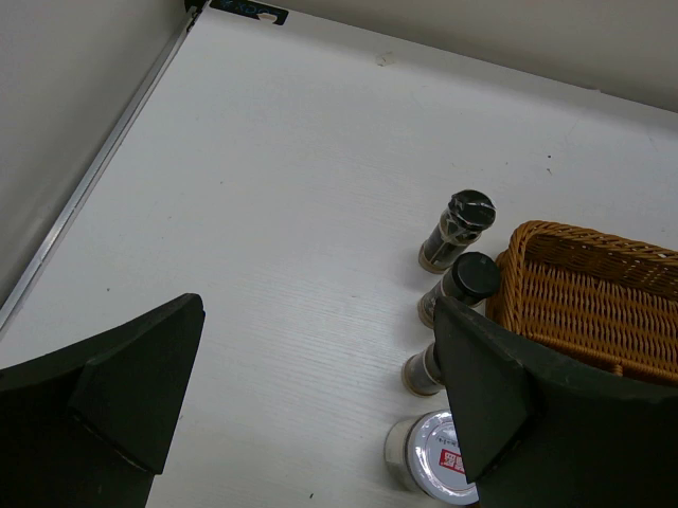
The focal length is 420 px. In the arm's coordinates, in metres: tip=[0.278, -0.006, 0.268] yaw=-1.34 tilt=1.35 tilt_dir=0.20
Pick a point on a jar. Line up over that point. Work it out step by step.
Jar: at (422, 455)
Spot straight below the gripper: (289, 401)
Offset right in the picture ≈ 0.089 m
Offset up in the picture ≈ -0.047 m
Picture right, in the arm's axes = (cos(yaw), sin(yaw)) = (cos(-1.34), sin(-1.34)) = (0.229, -0.973)
Picture up, in the arm's axes = (-sin(yaw), cos(yaw)) = (0.973, 0.229)
Move = offset right × picture right + offset up × picture up = 0.089 × (0.229, -0.973) + (-0.047) × (0.973, 0.229) = (-0.025, -0.097) m
Goal = tip + move = (0.278, -0.006) + (-0.025, -0.097) = (0.253, -0.103) m
Distance to move = √((-0.025)² + (-0.097)²) = 0.100 m
Lined up before the move (within 0.02 m)? 0.100 ≥ 0.02, so no
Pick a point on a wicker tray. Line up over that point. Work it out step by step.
Wicker tray: at (587, 293)
Spot straight below the gripper: (289, 401)
Offset right in the picture ≈ 0.313 m
Offset up in the picture ≈ 0.112 m
Picture right, in the arm's axes = (cos(yaw), sin(yaw)) = (cos(-1.34), sin(-1.34)) = (0.229, -0.973)
Picture up, in the arm's axes = (-sin(yaw), cos(yaw)) = (0.973, 0.229)
Move = offset right × picture right + offset up × picture up = 0.313 × (0.229, -0.973) + 0.112 × (0.973, 0.229) = (0.181, -0.279) m
Goal = tip + move = (0.278, -0.006) + (0.181, -0.279) = (0.459, -0.285) m
Distance to move = √(0.181² + (-0.279)²) = 0.333 m
Lined up before the move (within 0.02 m)? 0.333 ≥ 0.02, so no
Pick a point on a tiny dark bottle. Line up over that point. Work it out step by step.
Tiny dark bottle: at (469, 214)
Spot straight below the gripper: (289, 401)
Offset right in the picture ≈ 0.142 m
Offset up in the picture ≈ 0.140 m
Picture right, in the arm's axes = (cos(yaw), sin(yaw)) = (cos(-1.34), sin(-1.34)) = (0.229, -0.973)
Picture up, in the arm's axes = (-sin(yaw), cos(yaw)) = (0.973, 0.229)
Move = offset right × picture right + offset up × picture up = 0.142 × (0.229, -0.973) + 0.140 × (0.973, 0.229) = (0.169, -0.106) m
Goal = tip + move = (0.278, -0.006) + (0.169, -0.106) = (0.447, -0.112) m
Distance to move = √(0.169² + (-0.106)²) = 0.199 m
Lined up before the move (within 0.02 m)? 0.199 ≥ 0.02, so no
